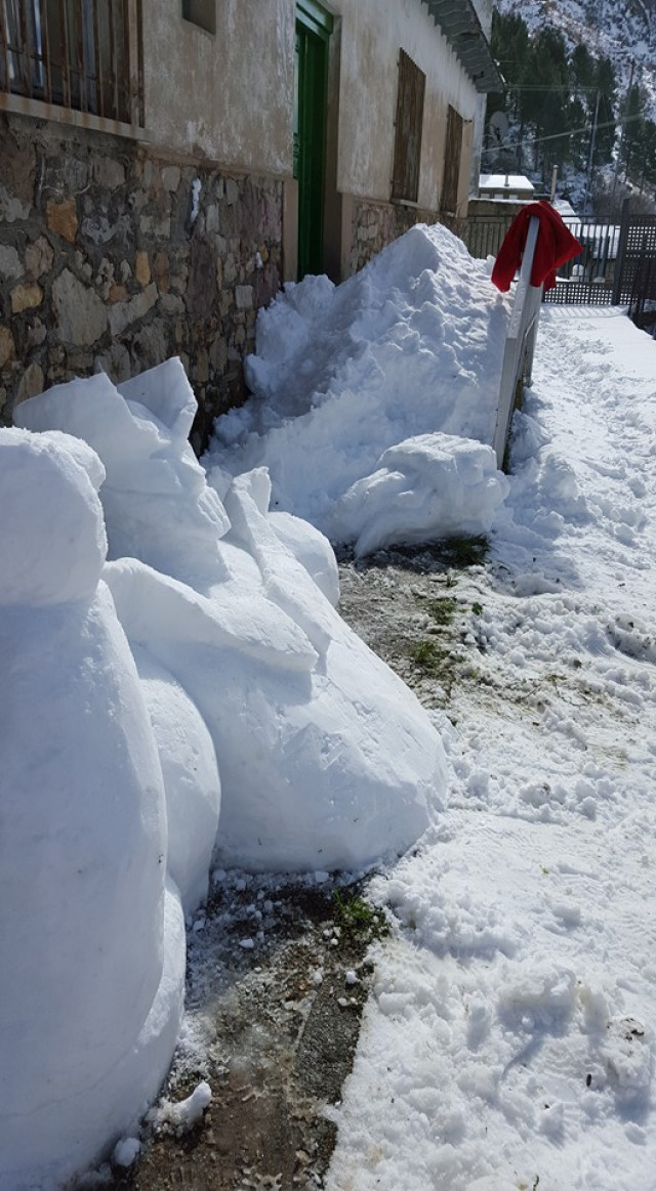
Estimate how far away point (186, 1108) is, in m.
1.67
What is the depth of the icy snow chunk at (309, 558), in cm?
330.5
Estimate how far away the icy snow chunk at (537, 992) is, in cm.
195.7
